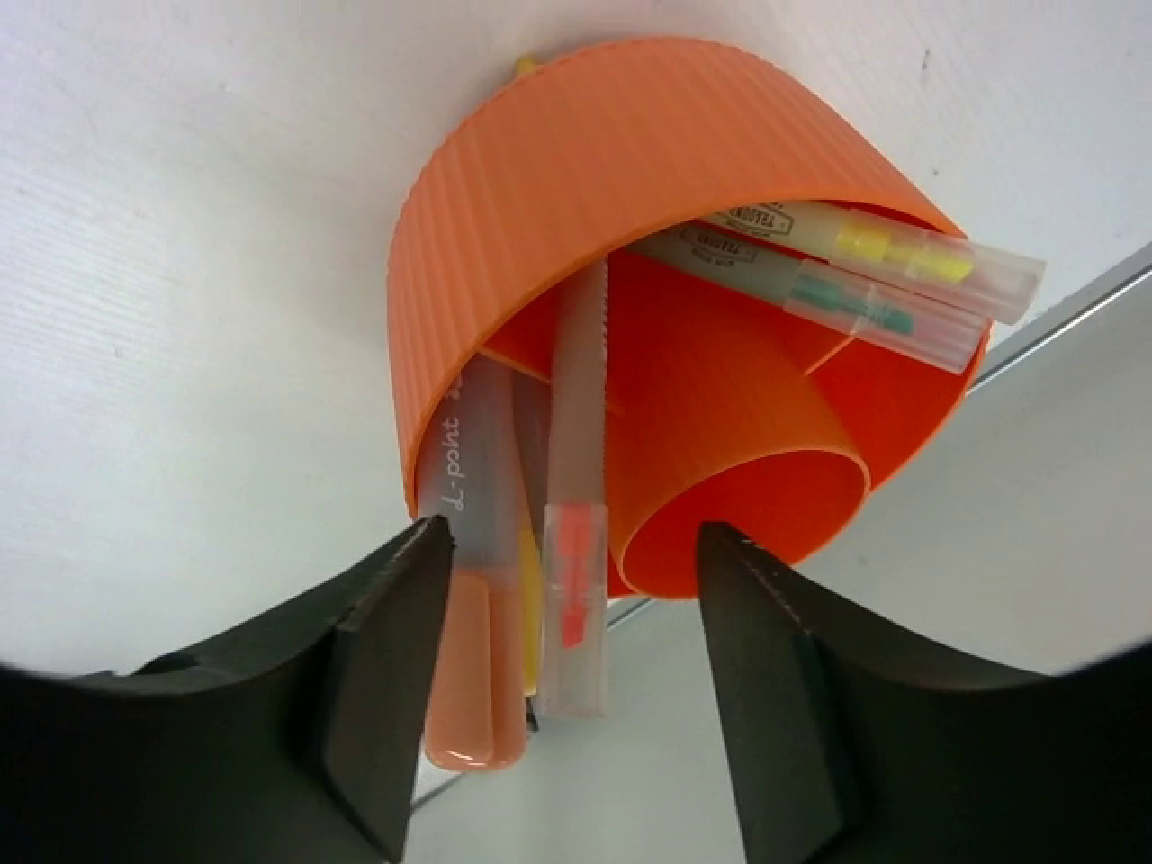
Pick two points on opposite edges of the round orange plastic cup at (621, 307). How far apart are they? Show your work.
Real span: about 13.4 cm
Edge pixels: (447, 142), (846, 521)
Span in pixels = sqrt((846 - 447)^2 + (521 - 142)^2) = 550 px
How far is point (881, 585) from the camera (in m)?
0.473
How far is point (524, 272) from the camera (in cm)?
13.0
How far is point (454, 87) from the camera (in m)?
0.188
